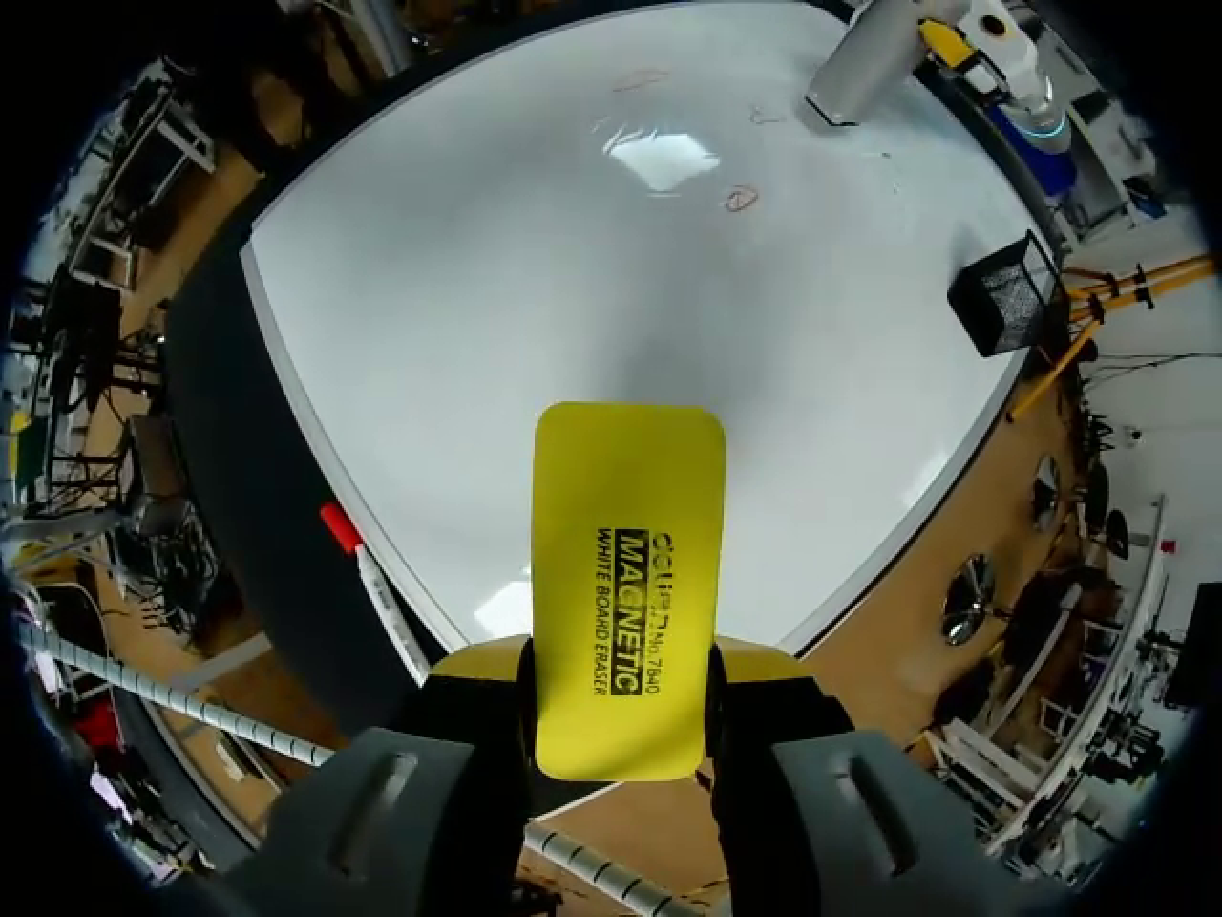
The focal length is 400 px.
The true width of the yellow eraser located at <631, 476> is 4.1 cm.
